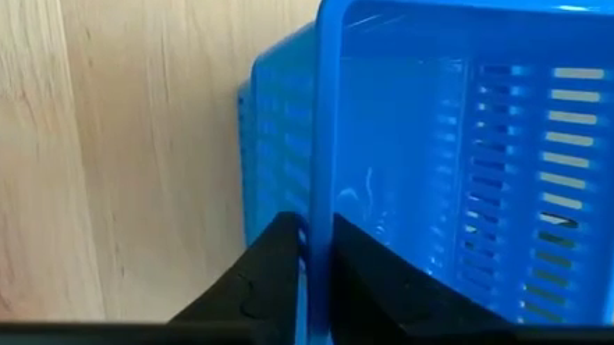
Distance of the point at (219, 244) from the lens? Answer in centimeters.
About 20 cm.

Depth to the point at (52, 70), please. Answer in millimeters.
About 155 mm.

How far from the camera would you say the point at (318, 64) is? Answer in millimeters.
About 78 mm.

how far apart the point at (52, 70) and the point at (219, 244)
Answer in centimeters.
About 10 cm.

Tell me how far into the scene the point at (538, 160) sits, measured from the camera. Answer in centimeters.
About 15 cm.

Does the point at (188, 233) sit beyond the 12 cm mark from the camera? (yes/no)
Yes.

